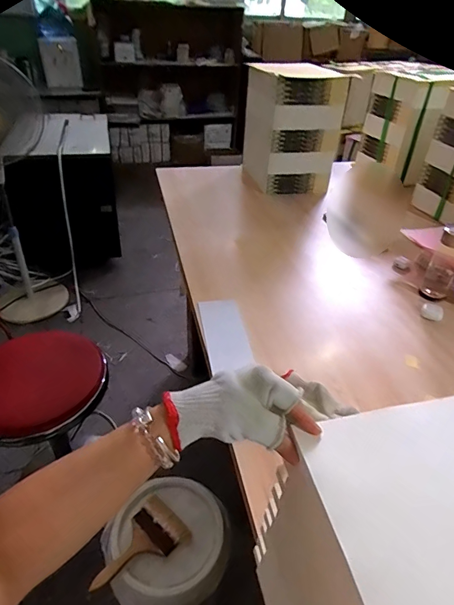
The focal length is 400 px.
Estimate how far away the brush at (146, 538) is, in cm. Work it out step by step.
Edges: (156, 495), (92, 591)
Actual size parallel to the image plane ~ 24.6 cm
Apparent size = sqrt((156 - 92)**2 + (591 - 495)**2) = 115 px
Distance = focal length * actual size / apparent size = 400 * 24.6 / 115 = 85.6 cm
